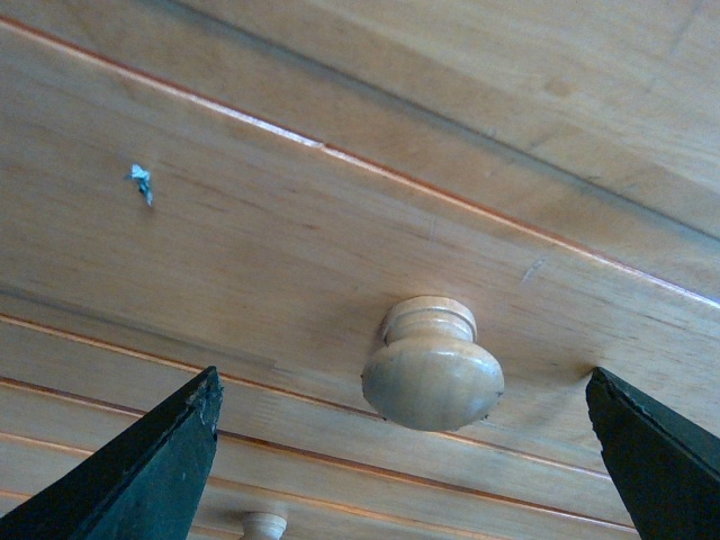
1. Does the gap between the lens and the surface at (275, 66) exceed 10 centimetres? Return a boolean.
false
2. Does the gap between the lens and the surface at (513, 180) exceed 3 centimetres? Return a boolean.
true
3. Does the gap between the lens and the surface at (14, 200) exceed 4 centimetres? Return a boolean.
true
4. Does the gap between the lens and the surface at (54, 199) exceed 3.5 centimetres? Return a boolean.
true
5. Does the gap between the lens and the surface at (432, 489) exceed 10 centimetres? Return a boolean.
true
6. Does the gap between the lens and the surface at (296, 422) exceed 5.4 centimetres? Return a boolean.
true
